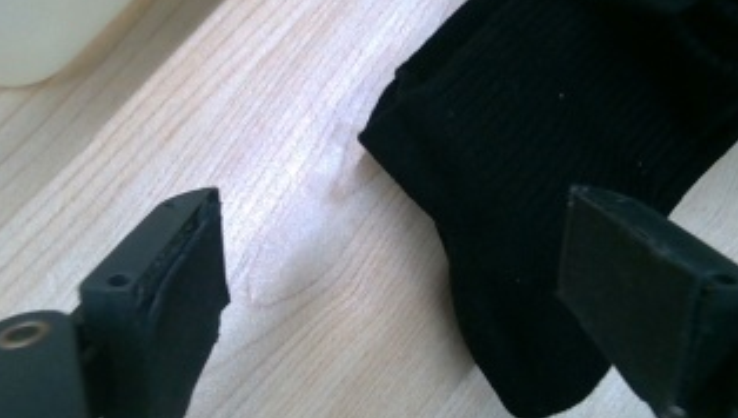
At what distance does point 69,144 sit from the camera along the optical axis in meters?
0.16

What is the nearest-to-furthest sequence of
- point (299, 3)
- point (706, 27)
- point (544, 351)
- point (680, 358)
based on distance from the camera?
1. point (680, 358)
2. point (544, 351)
3. point (706, 27)
4. point (299, 3)

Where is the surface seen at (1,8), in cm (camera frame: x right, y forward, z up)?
(-9.6, 12.4, 5.2)

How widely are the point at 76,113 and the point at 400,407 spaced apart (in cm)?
14.2

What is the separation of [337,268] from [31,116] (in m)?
0.11

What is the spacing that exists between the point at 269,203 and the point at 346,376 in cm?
6.0

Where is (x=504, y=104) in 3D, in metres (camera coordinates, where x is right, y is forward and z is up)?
(0.039, 0.150, 0.031)

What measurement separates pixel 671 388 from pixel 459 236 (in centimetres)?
7.6

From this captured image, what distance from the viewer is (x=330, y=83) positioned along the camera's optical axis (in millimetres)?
172

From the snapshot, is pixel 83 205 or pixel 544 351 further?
pixel 83 205

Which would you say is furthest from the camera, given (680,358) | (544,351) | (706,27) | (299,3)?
(299,3)

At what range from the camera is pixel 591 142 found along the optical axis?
153 millimetres

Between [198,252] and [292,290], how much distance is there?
79mm

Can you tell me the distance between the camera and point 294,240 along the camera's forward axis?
6.42 inches

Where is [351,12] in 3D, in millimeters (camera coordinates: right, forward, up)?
(-6, 176, 69)

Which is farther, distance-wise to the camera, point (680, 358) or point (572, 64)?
point (572, 64)

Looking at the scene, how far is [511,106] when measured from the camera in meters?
0.15

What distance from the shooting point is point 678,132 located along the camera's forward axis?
0.16 m

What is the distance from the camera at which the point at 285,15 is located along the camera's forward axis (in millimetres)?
174

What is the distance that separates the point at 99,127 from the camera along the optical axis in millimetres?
163

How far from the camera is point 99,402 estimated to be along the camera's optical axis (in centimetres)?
6.7

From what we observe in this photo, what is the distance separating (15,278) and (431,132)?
136 millimetres

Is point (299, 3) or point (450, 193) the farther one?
point (299, 3)
